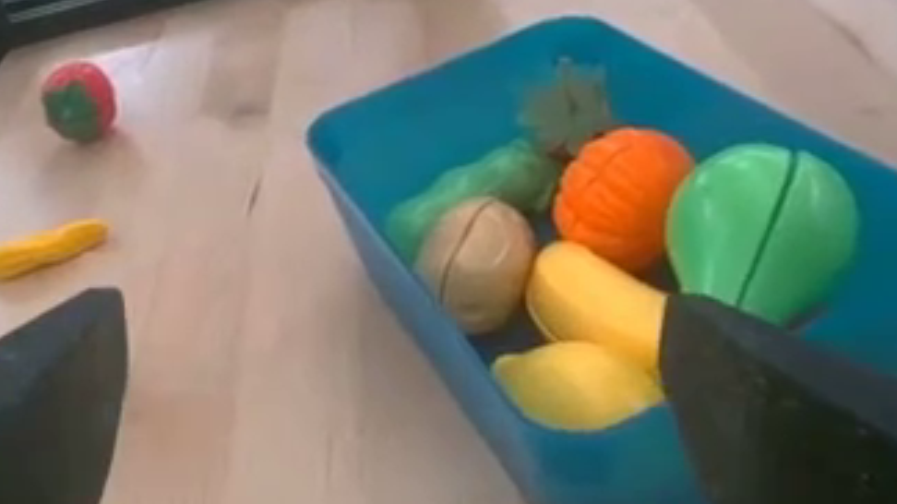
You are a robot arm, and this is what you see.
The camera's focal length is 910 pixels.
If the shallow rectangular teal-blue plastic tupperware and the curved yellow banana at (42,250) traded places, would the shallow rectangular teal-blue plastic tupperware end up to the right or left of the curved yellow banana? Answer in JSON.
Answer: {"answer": "left"}
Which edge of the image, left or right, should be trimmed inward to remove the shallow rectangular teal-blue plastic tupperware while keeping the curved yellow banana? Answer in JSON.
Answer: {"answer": "right"}
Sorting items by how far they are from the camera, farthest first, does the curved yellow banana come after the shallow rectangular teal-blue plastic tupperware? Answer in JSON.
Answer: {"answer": "no"}
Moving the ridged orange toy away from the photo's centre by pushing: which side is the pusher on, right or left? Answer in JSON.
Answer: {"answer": "left"}
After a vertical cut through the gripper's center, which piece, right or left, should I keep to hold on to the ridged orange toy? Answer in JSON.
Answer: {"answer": "right"}
